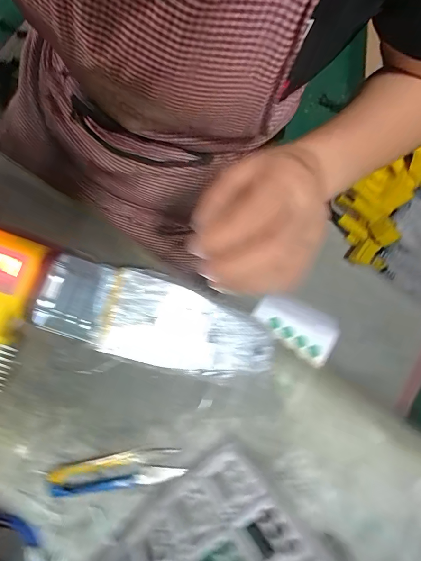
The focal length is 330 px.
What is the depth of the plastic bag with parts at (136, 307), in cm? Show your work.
Edges: (39, 290), (272, 348)
Real size ≈ 18.8 cm
Apparent size = √((272 - 39)² + (348 - 290)²) = 240 px
Distance = focal length × real size / apparent size = 330 × 18.8 / 240 = 25.9 cm
